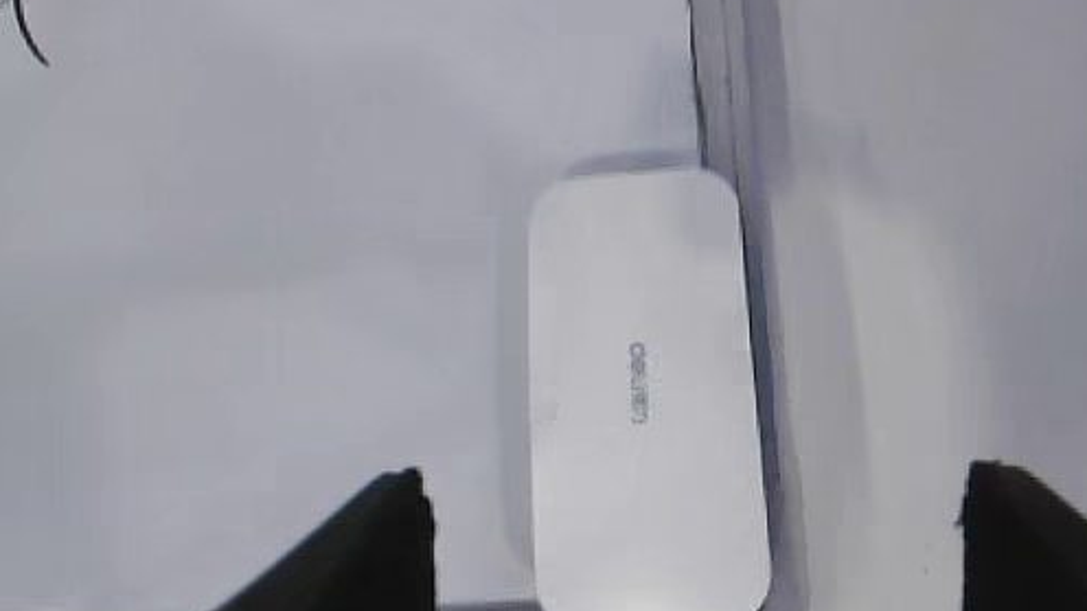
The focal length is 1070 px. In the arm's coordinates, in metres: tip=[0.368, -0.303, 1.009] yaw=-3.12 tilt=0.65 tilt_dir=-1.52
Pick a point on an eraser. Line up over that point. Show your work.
Eraser: at (647, 399)
Where the gripper would land: (694, 548)
Gap right in the image ≈ -0.013 m
Gap up in the image ≈ 0.039 m
Image right, in the arm's axes = (cos(yaw), sin(yaw)) = (cos(-3.12), sin(-3.12)) = (-1.000, -0.022)
Image up, in the arm's axes = (-sin(yaw), cos(yaw)) = (0.022, -1.000)
Move = gap right · image right + gap up · image up = -0.013 · (-1.000, -0.022) + 0.039 · (0.022, -1.000) = (0.014, -0.039) m
Goal = tip + move = (0.368, -0.303) + (0.014, -0.039) = (0.382, -0.342) m
Length of the move = √(0.014² + (-0.039)²) = 0.041 m
Lined up before the move (within 0.02 m)? 0.041 ≥ 0.02, so no
